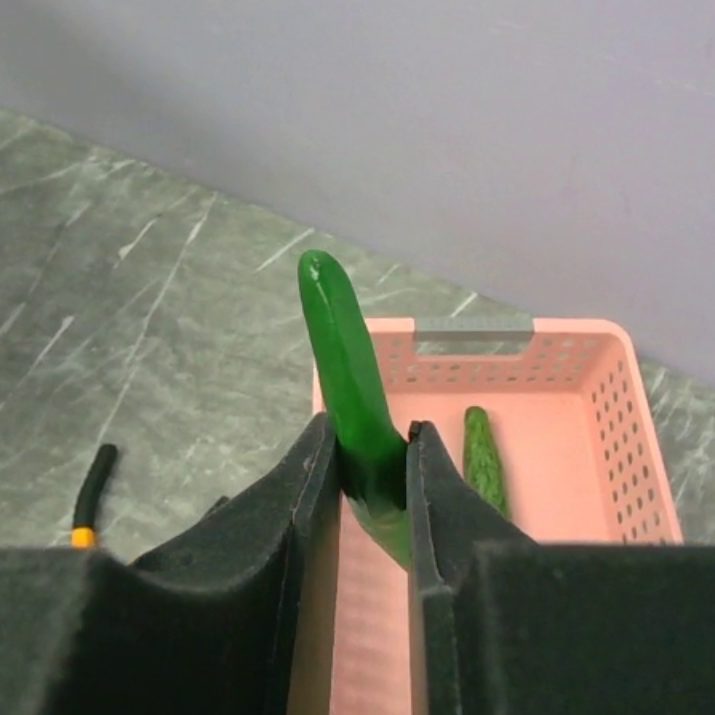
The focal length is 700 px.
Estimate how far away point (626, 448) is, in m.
0.457
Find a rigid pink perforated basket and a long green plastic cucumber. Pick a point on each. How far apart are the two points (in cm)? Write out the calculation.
Rigid pink perforated basket: at (631, 447), depth ≈ 45.0 cm
Long green plastic cucumber: at (341, 357), depth ≈ 11.8 cm
Offset in the image plane ≈ 17.1 cm
Depth offset = 45.0 − 11.8 = 33.2 cm
Distance = √(offset in the image plane² + depth offset²) = √(17.1² + 33.2²) = 37.3 cm
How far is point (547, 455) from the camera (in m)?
0.502
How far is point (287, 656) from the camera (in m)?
0.070
